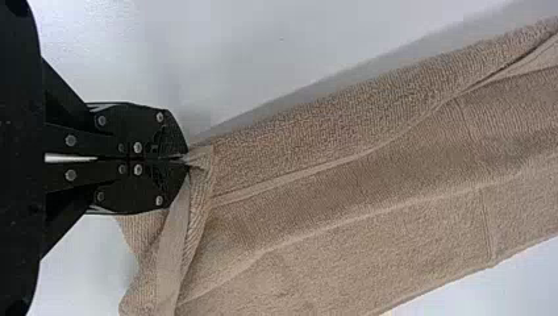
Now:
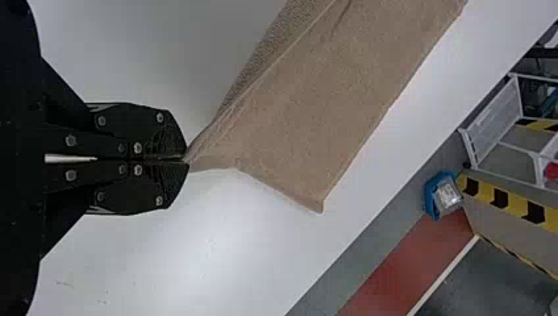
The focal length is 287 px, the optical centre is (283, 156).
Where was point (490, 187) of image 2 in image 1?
out of view
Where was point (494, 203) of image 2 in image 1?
out of view
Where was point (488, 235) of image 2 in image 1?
out of view
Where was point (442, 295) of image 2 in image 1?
out of view
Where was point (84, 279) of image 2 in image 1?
out of view
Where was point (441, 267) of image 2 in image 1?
out of view
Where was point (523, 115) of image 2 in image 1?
out of view
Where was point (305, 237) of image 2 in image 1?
out of view
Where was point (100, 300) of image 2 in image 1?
out of view
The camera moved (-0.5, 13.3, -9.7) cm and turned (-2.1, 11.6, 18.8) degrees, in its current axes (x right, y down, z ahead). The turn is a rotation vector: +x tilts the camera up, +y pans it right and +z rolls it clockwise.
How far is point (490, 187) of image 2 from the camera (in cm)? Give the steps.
In image 1: out of view, so can't triangulate
Estimated depth ≈ 191.3 cm
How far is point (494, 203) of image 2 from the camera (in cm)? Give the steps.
In image 1: out of view, so can't triangulate
Estimated depth ≈ 186.7 cm
